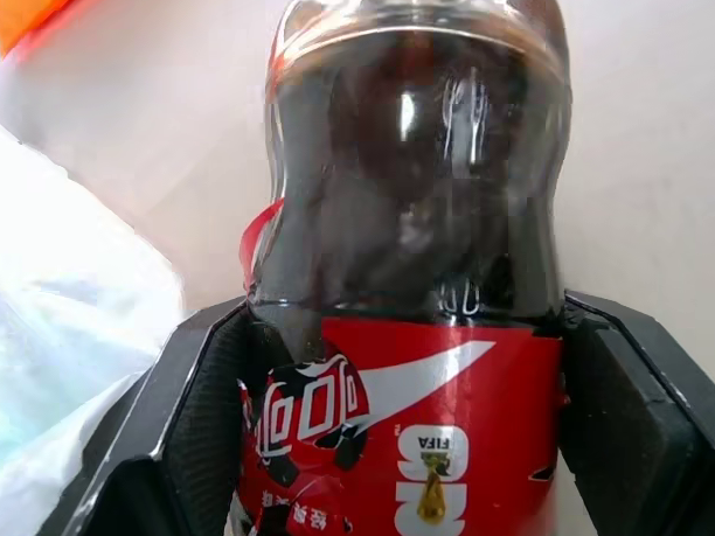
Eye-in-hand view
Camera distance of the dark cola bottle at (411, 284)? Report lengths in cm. 7.1 cm
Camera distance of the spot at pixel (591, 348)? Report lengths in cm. 7.4 cm
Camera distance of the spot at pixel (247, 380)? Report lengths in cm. 8.1 cm
